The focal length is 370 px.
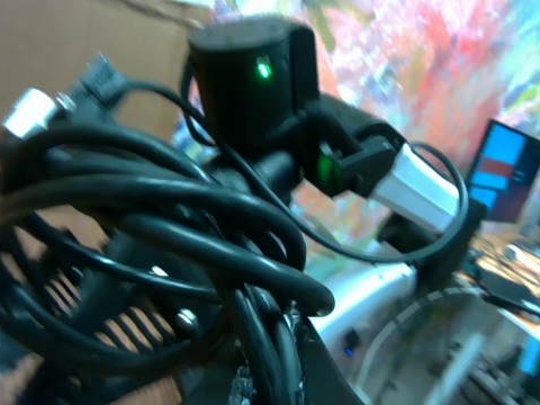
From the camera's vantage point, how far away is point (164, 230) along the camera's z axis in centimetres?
8.0

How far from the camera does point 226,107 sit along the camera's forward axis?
0.209m

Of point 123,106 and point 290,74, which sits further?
point 123,106

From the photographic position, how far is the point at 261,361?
74 mm

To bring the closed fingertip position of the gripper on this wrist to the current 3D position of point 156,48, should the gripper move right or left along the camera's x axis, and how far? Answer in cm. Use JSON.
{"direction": "left", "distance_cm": 22.2}

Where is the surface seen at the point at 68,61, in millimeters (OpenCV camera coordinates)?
(-357, -250, 655)

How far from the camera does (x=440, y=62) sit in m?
1.127

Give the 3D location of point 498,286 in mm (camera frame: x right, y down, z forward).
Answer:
(775, 284, 1205)

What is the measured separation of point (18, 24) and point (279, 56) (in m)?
0.607

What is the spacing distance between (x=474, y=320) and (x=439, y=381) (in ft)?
1.030

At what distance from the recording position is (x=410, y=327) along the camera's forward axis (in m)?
1.299

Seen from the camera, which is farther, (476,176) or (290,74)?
(476,176)

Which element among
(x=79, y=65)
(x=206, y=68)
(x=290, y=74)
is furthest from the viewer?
(x=79, y=65)

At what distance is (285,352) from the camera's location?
77 millimetres

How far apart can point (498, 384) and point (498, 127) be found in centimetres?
162.6

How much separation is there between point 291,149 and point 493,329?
1290 millimetres

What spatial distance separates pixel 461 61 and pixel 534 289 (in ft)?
2.943

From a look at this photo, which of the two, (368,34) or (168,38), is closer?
(168,38)

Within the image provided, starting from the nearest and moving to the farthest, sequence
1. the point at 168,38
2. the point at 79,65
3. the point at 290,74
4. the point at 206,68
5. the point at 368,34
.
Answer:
the point at 206,68 < the point at 290,74 < the point at 79,65 < the point at 168,38 < the point at 368,34

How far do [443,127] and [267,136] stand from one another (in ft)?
4.116

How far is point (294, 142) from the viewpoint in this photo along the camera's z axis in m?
0.244

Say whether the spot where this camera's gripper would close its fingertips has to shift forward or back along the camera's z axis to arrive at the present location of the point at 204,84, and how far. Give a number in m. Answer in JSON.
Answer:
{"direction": "forward", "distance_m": 0.111}

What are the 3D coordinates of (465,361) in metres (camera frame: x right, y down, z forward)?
(0.725, 0.591, 1.324)

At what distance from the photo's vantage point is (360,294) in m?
0.396

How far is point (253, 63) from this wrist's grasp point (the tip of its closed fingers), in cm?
14.7

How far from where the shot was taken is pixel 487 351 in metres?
1.245

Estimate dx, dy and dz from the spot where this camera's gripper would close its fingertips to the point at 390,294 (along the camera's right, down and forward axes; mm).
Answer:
(136, 70, 316)
